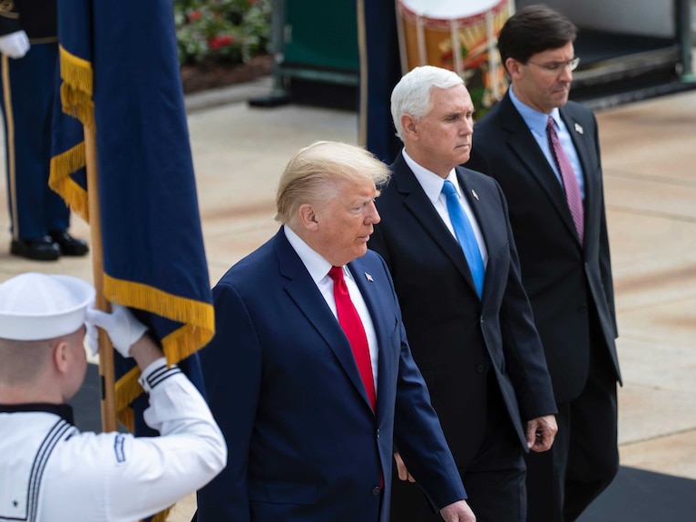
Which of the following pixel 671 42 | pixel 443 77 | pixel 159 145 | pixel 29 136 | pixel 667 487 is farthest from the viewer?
pixel 671 42

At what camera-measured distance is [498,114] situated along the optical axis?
10.4m

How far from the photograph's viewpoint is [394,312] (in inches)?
310

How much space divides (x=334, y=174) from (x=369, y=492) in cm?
84

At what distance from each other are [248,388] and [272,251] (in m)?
0.49

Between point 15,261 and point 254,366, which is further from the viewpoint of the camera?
point 15,261

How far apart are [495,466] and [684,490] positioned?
8.81 ft

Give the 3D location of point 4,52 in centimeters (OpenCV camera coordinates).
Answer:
(-211, -128, 1767)

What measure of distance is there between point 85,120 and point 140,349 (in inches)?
29.4

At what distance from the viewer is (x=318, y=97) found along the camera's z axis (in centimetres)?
2825

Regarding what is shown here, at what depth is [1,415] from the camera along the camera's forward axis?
5.64 metres

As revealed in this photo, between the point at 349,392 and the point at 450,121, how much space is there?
1.72m

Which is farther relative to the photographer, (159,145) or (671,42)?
(671,42)

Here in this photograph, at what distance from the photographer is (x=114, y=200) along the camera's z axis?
6442 mm

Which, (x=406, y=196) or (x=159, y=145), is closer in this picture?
(x=159, y=145)

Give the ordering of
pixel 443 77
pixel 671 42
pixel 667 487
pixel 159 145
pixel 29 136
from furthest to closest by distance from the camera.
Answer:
pixel 671 42, pixel 29 136, pixel 667 487, pixel 443 77, pixel 159 145

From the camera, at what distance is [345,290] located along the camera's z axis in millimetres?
7668

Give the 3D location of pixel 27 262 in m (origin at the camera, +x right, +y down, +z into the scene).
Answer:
(-2.02, 0.01, 18.08)

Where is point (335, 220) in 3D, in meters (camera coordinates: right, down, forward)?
(-0.03, -0.11, 7.41)

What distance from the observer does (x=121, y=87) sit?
6.40 m

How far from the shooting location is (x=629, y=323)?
52.9 feet

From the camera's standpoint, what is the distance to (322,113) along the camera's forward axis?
27.5m

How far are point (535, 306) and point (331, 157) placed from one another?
9.63 feet
